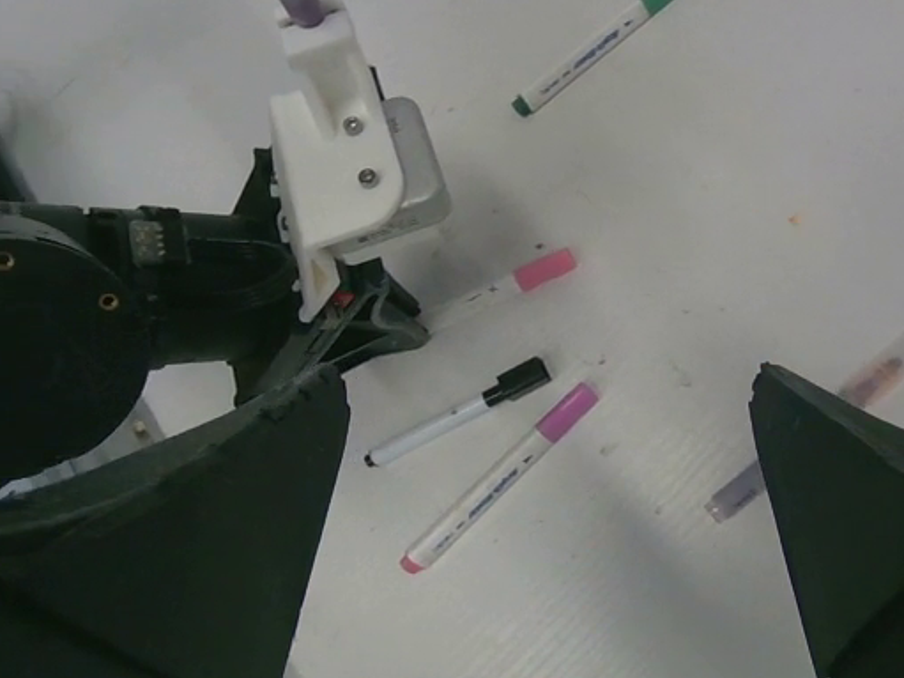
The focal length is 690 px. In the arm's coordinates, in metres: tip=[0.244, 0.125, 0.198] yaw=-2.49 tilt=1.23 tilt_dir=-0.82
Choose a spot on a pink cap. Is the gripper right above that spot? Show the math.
Pink cap: pixel (582, 399)
Spot straight below the gripper: (664, 463)
Gap right in the picture ≈ -0.036 m
Gap up in the picture ≈ 0.030 m
Picture right, in the arm's axes = (cos(yaw), sin(yaw)) = (cos(-2.49), sin(-2.49)) = (-0.795, -0.606)
Picture up, in the arm's axes = (-sin(yaw), cos(yaw)) = (0.606, -0.795)
Move = gap right × picture right + gap up × picture up = -0.036 × (-0.795, -0.606) + 0.030 × (0.606, -0.795) = (0.047, -0.002) m
Goal = tip + move = (0.244, 0.125) + (0.047, -0.002) = (0.291, 0.123) m
Length of the move = √(0.047² + (-0.002)²) = 0.047 m
Lined up (within 0.02 m)? 0.047 ≥ 0.02, so no
